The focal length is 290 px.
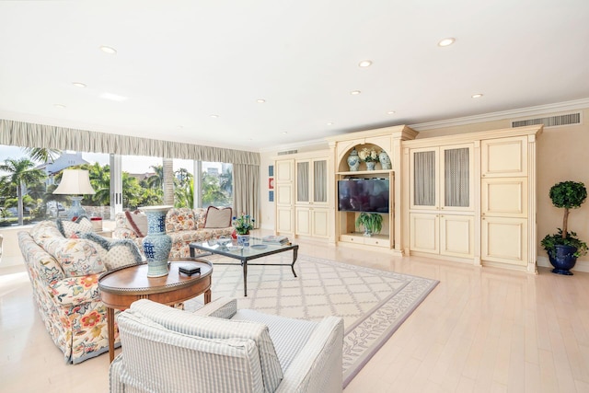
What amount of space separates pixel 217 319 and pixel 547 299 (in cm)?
381

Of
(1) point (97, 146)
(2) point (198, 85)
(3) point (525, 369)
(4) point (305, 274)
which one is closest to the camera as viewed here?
(3) point (525, 369)

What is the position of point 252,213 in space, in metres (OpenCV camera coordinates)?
(-1.23, 0.52, 8.49)

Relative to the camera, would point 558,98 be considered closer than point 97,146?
Yes

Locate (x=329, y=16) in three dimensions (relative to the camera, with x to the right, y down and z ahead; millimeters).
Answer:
(254, -1325, 2117)

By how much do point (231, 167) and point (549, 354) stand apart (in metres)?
7.37

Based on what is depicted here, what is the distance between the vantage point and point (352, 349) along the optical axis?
7.34ft

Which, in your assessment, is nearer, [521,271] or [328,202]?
[521,271]

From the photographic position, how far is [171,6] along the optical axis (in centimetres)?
201

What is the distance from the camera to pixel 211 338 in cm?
91

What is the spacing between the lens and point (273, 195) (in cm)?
815

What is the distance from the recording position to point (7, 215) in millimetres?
4957

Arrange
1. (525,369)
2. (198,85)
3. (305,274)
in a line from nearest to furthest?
(525,369), (198,85), (305,274)

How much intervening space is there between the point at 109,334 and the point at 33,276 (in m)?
1.33

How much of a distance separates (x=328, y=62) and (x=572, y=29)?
6.46 ft

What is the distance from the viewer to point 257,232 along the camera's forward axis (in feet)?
26.9

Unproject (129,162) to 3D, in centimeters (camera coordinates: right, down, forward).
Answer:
(-354, -73, 618)

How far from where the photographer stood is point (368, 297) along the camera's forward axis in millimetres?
3266

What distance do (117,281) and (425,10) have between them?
2.87 metres

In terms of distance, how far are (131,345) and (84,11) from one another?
2301 millimetres

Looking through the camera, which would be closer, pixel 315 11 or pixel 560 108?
pixel 315 11

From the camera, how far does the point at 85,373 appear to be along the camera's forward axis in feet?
6.51

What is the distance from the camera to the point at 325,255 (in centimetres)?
533
